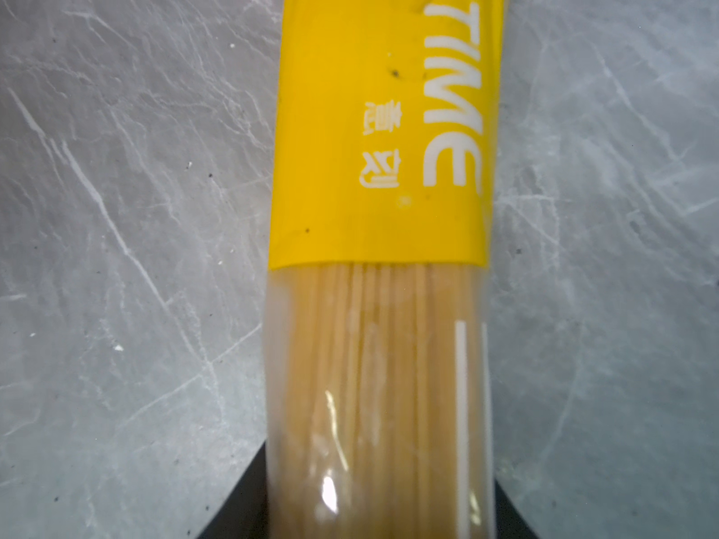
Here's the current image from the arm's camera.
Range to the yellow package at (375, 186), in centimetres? It's roughly 7.4 cm from the lens.
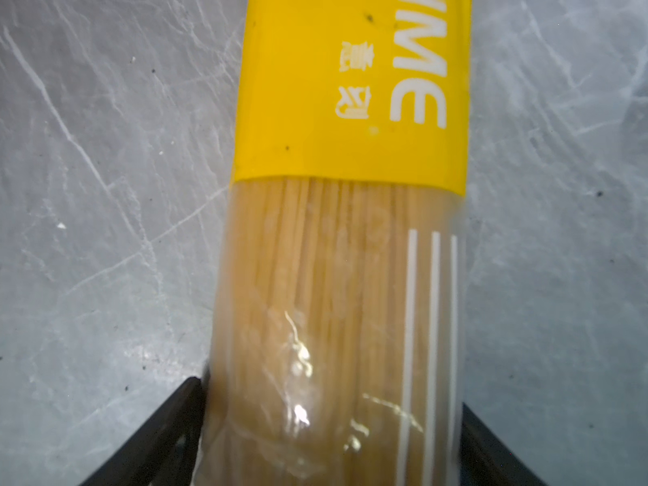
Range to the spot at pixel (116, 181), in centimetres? It's roughly 10.7 cm from the lens.
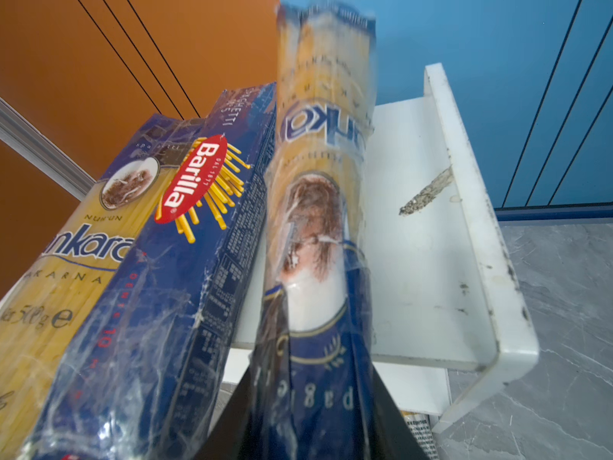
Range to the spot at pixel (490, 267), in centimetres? It's roughly 9.7 cm from the lens.
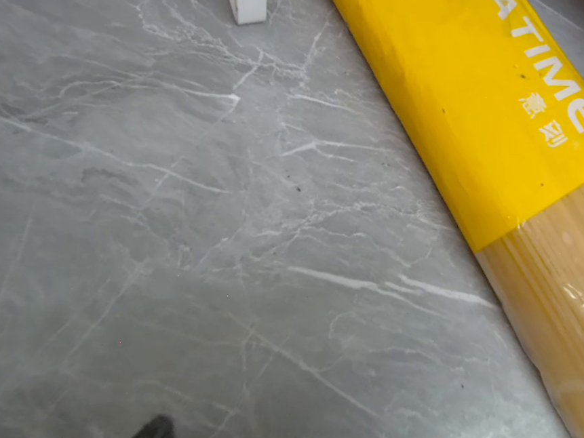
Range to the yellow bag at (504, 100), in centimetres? It's roughly 15.9 cm from the lens.
